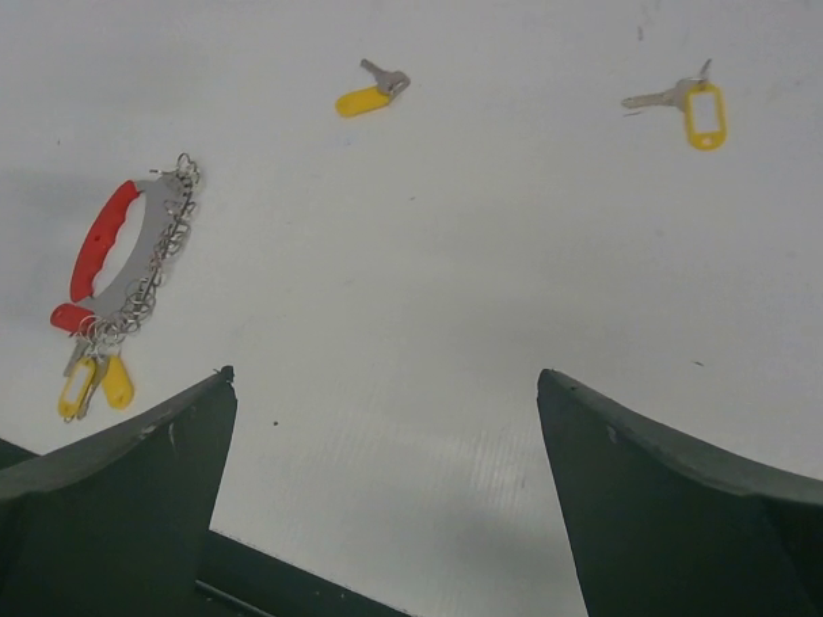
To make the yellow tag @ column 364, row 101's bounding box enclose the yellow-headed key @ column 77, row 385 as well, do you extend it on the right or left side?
Left.

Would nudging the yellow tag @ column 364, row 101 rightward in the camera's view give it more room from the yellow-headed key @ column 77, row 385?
Yes.

